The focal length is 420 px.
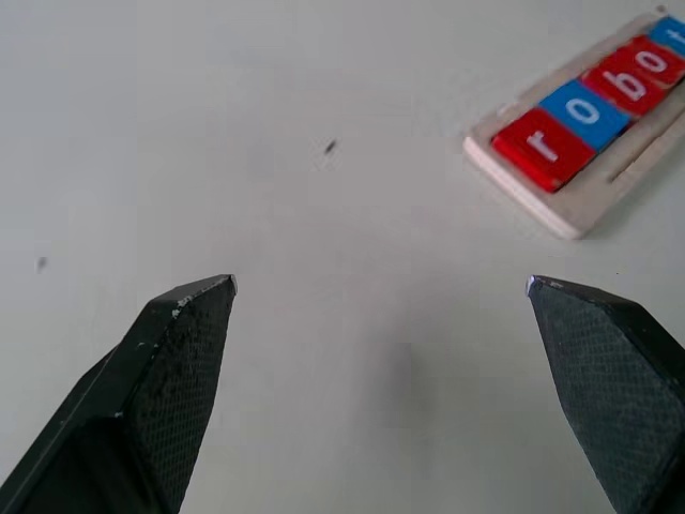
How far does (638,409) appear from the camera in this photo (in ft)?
0.211

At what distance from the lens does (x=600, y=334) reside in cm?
7.3

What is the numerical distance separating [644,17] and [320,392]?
261 millimetres

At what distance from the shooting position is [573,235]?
0.157m

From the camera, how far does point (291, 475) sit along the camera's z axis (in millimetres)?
105

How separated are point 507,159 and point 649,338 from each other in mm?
114

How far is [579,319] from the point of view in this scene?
79 millimetres

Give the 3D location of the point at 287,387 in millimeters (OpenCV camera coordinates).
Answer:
(-15, 36, 118)

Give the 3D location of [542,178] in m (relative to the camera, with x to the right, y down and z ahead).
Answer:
(0.076, -0.031, 0.160)

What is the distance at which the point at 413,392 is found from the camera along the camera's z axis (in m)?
0.123

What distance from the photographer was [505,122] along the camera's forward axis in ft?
0.573

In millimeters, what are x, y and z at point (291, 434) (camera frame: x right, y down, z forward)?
(-13, 46, 110)

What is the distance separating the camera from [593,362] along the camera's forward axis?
0.075 meters

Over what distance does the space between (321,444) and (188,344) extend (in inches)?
2.21

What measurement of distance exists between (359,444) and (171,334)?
2.73 inches

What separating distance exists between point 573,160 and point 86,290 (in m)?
0.181

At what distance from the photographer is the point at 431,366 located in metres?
0.125

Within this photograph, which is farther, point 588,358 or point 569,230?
point 569,230

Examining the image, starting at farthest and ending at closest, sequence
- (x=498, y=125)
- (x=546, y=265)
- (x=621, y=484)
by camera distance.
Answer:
(x=498, y=125), (x=546, y=265), (x=621, y=484)

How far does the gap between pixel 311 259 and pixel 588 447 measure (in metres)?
0.091

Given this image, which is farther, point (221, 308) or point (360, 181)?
point (360, 181)

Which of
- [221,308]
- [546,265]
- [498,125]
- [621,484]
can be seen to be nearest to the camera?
[621,484]

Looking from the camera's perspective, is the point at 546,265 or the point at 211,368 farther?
the point at 546,265
